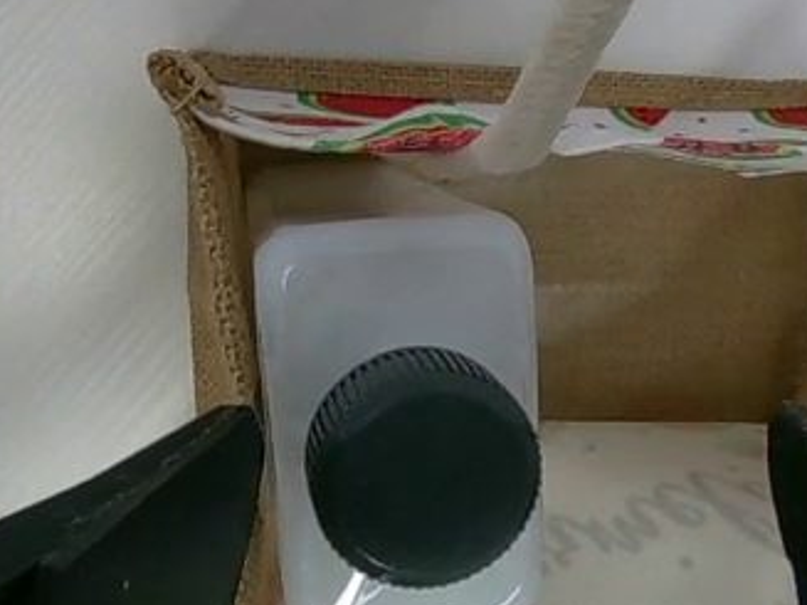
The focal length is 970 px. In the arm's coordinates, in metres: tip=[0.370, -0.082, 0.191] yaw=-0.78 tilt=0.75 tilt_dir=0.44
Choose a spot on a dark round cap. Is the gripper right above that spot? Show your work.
Dark round cap: at (423, 453)
Spot straight below the gripper: (504, 429)
Gap right in the image ≈ -0.014 m
Gap up in the image ≈ -0.001 m
Image right, in the arm's axes = (cos(yaw), sin(yaw)) = (cos(-0.78), sin(-0.78)) = (0.711, -0.703)
Image up, in the arm's axes = (-sin(yaw), cos(yaw)) = (0.703, 0.711)
Move = gap right * image right + gap up * image up = -0.014 * (0.711, -0.703) + (-0.001) * (0.703, 0.711) = (-0.011, 0.009) m
New position = tip + move = (0.370, -0.082) + (-0.011, 0.009) = (0.359, -0.073) m
Distance to move = sqrt((-0.011)^2 + 0.009^2) = 0.014 m
Lined up (within 0.02 m)? 0.014 < 0.02, so yes
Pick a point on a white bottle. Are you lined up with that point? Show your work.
White bottle: at (396, 290)
Spot straight below the gripper: (504, 429)
Gap right in the image ≈ -0.015 m
Gap up in the image ≈ 0.021 m
Image right, in the arm's axes = (cos(yaw), sin(yaw)) = (cos(-0.78), sin(-0.78)) = (0.711, -0.703)
Image up, in the arm's axes = (-sin(yaw), cos(yaw)) = (0.703, 0.711)
Move = gap right * image right + gap up * image up = -0.015 * (0.711, -0.703) + 0.021 * (0.703, 0.711) = (0.004, 0.025) m
New position = tip + move = (0.370, -0.082) + (0.004, 0.025) = (0.374, -0.057) m
Distance to move = sqrt(0.004^2 + 0.025^2) = 0.025 m
Lined up (within 0.02 m)? 0.025 >= 0.02, so no
